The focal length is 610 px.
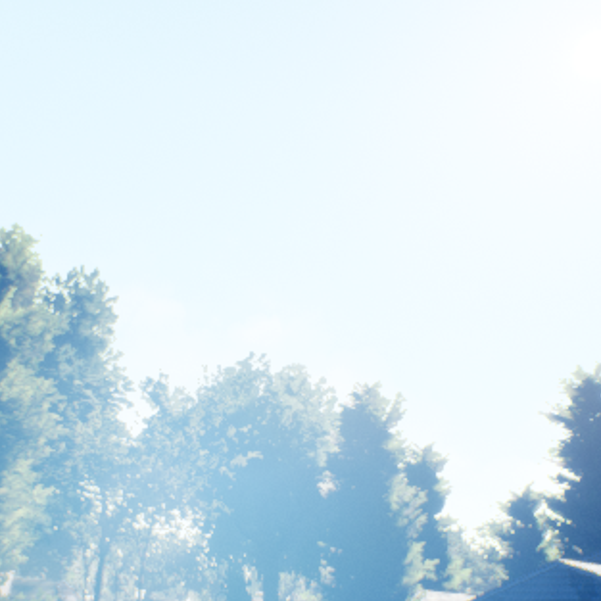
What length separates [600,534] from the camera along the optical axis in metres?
46.2

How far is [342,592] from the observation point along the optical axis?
1058 inches

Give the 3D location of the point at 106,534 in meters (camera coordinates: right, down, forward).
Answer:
(-11.40, 13.81, 33.24)

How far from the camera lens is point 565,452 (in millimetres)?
50014

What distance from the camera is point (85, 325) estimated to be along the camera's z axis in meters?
45.1

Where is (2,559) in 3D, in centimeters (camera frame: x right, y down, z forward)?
(-850, 740, 1576)

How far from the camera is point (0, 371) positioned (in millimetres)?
19576

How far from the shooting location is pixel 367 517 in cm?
2827

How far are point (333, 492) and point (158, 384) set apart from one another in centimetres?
3670

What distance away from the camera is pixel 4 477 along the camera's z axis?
17.6 meters

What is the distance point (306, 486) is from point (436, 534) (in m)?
13.9

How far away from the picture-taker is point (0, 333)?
18709 mm

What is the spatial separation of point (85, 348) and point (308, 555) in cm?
3189

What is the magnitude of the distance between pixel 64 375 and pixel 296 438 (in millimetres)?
28403

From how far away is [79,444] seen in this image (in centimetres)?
3543

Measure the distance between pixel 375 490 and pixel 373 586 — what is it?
4.62 m

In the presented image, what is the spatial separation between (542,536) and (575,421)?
1360 centimetres

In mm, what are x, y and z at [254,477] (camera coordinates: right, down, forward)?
(-4484, 17219, 56594)
